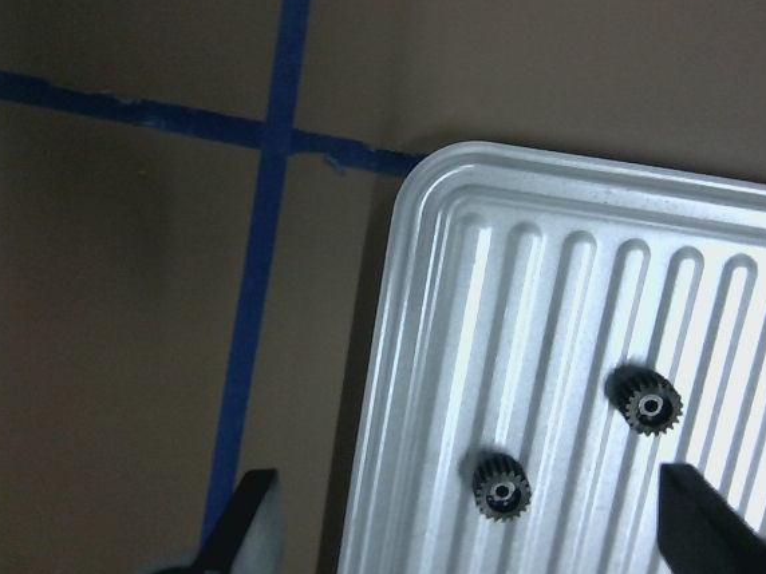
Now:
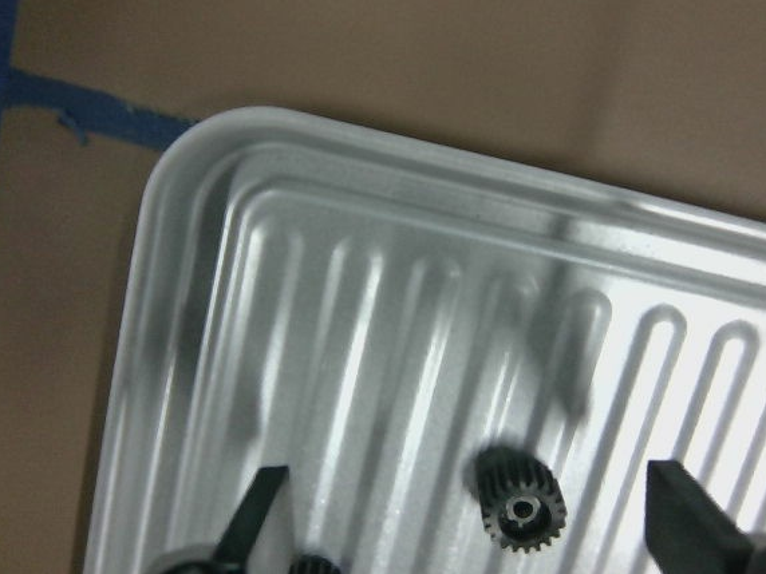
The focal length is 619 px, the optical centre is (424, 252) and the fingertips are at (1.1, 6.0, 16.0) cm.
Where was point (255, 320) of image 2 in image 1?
[458, 285]
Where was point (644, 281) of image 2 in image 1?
[725, 239]
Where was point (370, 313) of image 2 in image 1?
[536, 276]
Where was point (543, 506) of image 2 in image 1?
[666, 402]
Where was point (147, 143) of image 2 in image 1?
[383, 171]
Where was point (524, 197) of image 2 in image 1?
[638, 186]
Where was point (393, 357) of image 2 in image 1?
[552, 306]
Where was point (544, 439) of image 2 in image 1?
[661, 356]
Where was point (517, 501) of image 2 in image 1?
[646, 400]
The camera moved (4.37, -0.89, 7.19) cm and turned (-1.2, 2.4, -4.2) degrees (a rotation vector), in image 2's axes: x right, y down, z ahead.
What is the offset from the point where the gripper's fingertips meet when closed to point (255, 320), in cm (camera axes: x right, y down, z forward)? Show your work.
Same point in image 1: (458, 285)
Lens distortion: small
With the camera's turn undone = (458, 285) rotated by (1.2, -2.4, 4.2) degrees = (430, 273)
Parallax in x = 430 - 255 = 175 px
Pixels from centre = 430 - 424 = 6 px
Depth = (focal length * move right - pixels from centre * move ahead) / parallax = (619 * 4.37 - 6 * 7.19) / 175 = (2705.03 - 43.14) / 175 = 2661.89 / 175 = 15.2 cm
Right of the camera = (x - centre x) * depth / focal length = (255 - 424) * 15.2 / 619 = -4.1 cm
Down from the camera = (y - centre y) * depth / focal length = (320 - 252) * 15.2 / 619 = 1.7 cm
Offset = (right, down, depth) - fingertips = (-4.1, 1.7, 15.2) - (1.1, 6.0, 16.0) = (-5.2, -4.3, -0.8) cm
Would closing now pinch that exact spot? no
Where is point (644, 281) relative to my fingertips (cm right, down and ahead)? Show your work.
Same point in image 1: (725, 239)
Lens distortion: small
With the camera's turn undone = (725, 239) rotated by (1.2, -2.4, 4.2) degrees = (694, 247)
Parallax in x = 694 - 644 = 50 px
Pixels from centre = 694 - 424 = 270 px
Depth = (focal length * move right - pixels from centre * move ahead) / parallax = (619 * 4.37 - 270 * 7.19) / 50 = (2705.03 - 1941.3) / 50 = 763.73 / 50 = 15.3 cm
Right of the camera = (x - centre x) * depth / focal length = (644 - 424) * 15.3 / 619 = 5.4 cm
Down from the camera = (y - centre y) * depth / focal length = (281 - 252) * 15.3 / 619 = 0.7 cm
Offset = (right, down, depth) - fingertips = (5.4, 0.7, 15.3) - (1.1, 6.0, 16.0) = (4.3, -5.3, -0.7) cm
Would closing now pinch that exact spot? no
